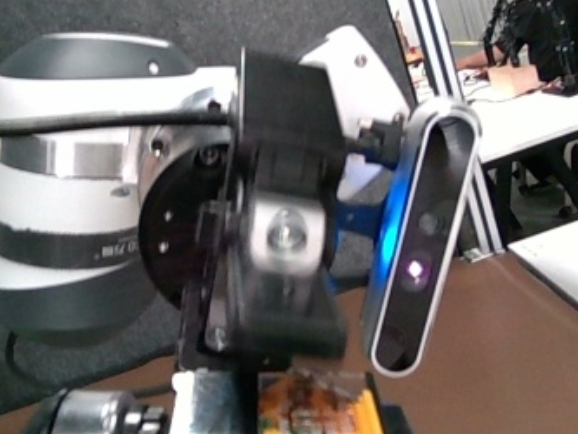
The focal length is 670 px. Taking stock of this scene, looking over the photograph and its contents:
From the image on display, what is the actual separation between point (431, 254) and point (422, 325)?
0.02 m

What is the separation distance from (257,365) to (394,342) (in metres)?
0.08

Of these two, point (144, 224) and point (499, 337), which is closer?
point (144, 224)

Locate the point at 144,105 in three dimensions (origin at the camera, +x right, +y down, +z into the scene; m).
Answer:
(-0.058, -0.046, 0.269)

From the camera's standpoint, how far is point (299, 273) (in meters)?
0.15

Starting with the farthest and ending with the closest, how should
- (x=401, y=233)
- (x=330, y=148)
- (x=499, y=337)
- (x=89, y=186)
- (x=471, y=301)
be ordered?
(x=471, y=301) > (x=499, y=337) > (x=89, y=186) > (x=401, y=233) > (x=330, y=148)

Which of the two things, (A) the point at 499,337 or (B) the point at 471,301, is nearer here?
(A) the point at 499,337

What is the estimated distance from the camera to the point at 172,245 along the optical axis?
0.22 m

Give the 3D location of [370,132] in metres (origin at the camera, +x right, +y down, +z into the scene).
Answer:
(0.025, -0.026, 0.207)

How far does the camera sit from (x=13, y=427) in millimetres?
1263

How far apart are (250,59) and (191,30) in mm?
1142

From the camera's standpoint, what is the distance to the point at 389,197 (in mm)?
216

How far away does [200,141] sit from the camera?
0.21 metres

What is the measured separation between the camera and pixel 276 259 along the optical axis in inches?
5.72

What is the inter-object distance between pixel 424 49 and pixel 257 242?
1.17m

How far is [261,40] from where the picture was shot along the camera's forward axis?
128.2 centimetres

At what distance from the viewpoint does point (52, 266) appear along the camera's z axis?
32.1 cm

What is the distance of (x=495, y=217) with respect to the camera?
1314 mm

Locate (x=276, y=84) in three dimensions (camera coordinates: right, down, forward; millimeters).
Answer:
(-3, -35, 177)

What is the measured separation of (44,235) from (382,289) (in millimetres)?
177

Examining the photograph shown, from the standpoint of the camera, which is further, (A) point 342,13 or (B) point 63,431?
(A) point 342,13

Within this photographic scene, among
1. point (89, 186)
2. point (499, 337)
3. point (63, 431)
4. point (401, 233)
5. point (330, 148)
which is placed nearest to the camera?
point (63, 431)

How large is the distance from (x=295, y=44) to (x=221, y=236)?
1172 millimetres
